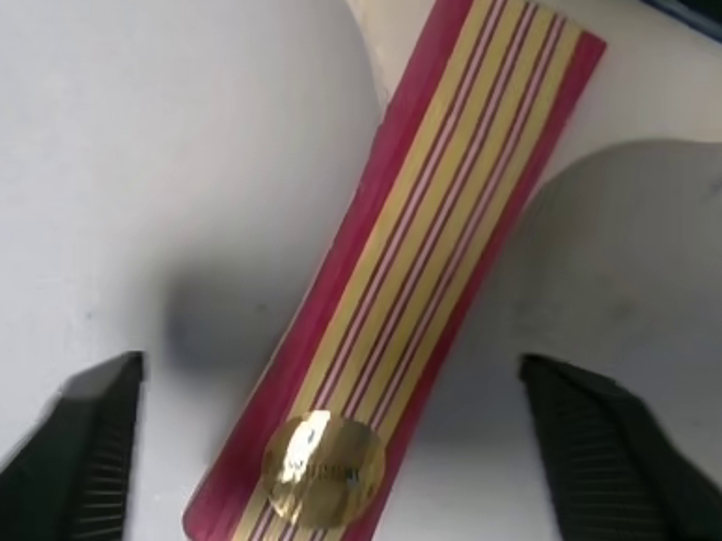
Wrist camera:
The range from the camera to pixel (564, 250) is 150 millimetres.
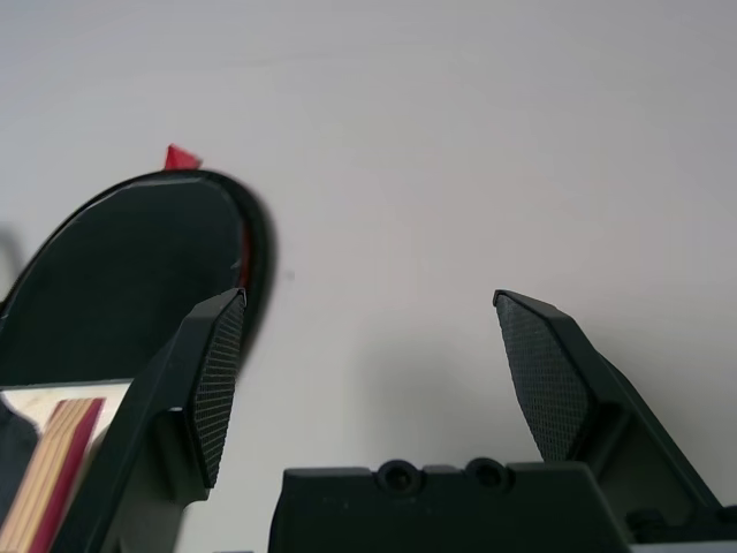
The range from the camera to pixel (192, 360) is 89 millimetres.
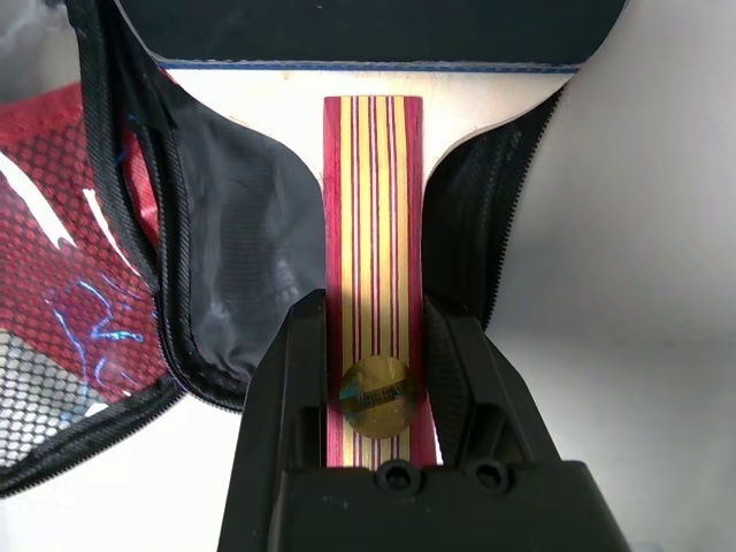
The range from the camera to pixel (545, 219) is 151 millimetres.
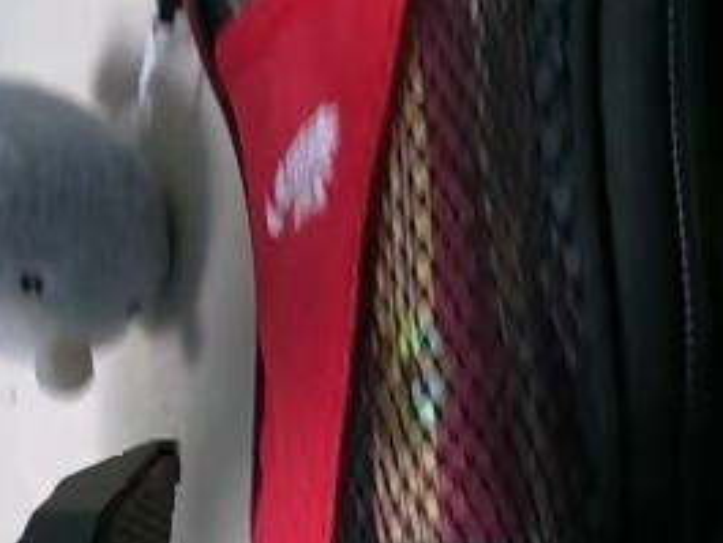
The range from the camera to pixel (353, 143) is 162 millimetres.
